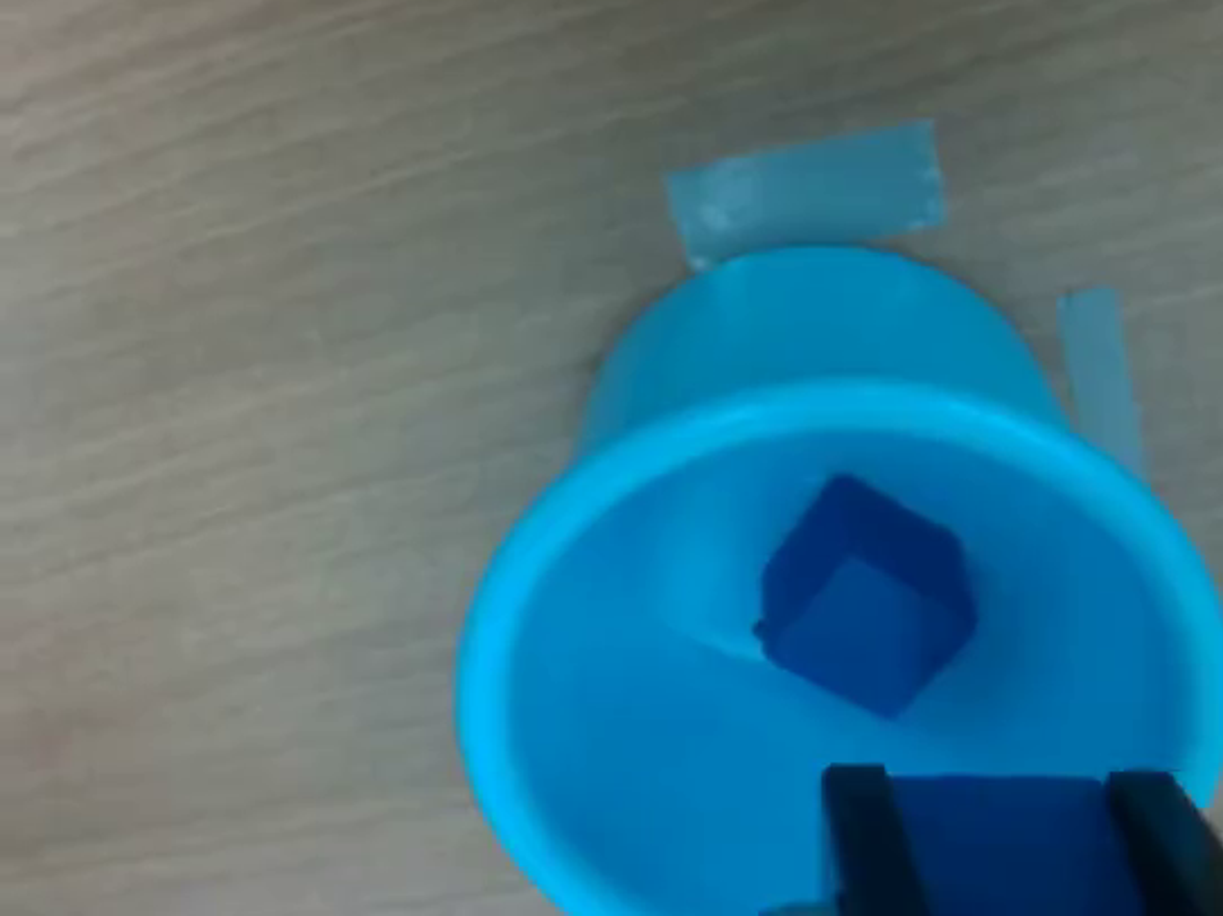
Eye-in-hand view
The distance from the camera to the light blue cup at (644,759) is 22.0 centimetres.
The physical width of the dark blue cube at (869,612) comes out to 3.6 centimetres.
